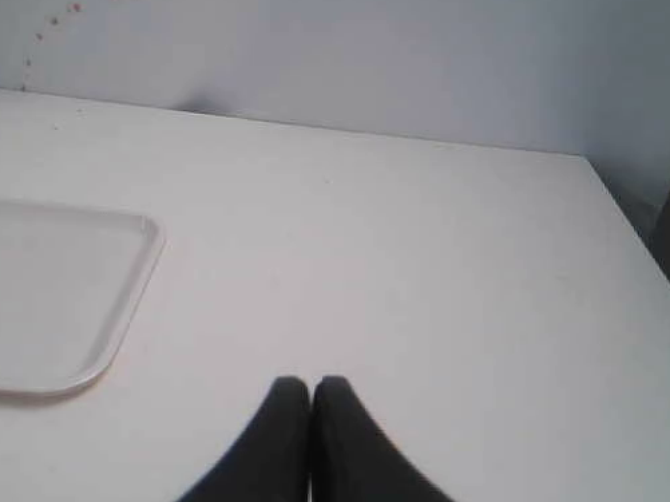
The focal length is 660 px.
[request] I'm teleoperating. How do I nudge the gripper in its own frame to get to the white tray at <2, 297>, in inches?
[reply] Left: 7.3in, down: 3.4in, forward: 11.3in.
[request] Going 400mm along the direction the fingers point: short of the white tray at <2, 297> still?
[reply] No.
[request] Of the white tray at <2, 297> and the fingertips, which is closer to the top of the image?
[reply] The white tray at <2, 297>.
